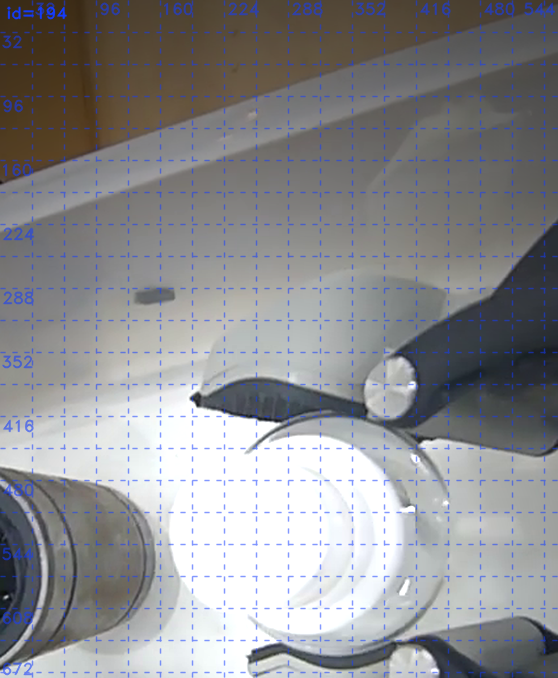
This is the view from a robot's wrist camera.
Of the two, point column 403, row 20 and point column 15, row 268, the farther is point column 403, row 20.
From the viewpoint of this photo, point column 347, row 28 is twenty-three centimetres away.
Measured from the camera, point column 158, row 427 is twenty-one centimetres away.
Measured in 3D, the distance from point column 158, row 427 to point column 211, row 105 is eleven centimetres.
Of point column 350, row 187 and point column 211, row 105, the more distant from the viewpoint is point column 211, row 105.
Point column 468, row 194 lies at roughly fifteen centimetres from the camera.
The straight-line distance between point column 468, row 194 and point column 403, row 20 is ten centimetres.
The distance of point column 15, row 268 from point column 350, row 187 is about seven centimetres.
